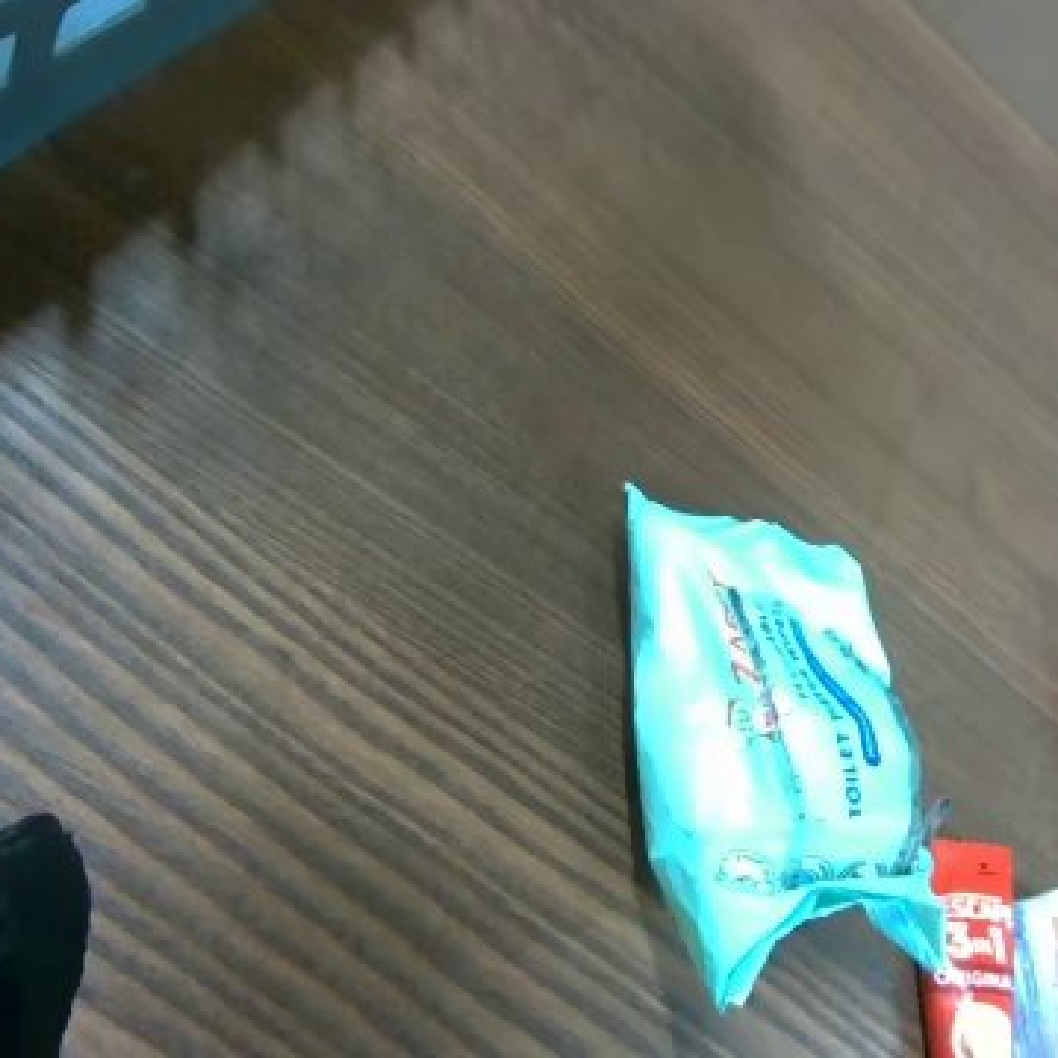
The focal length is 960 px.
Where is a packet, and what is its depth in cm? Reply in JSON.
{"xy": [779, 752], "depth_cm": 20.8}
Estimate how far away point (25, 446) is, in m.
0.186
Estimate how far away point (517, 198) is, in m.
0.292
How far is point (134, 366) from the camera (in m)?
0.205
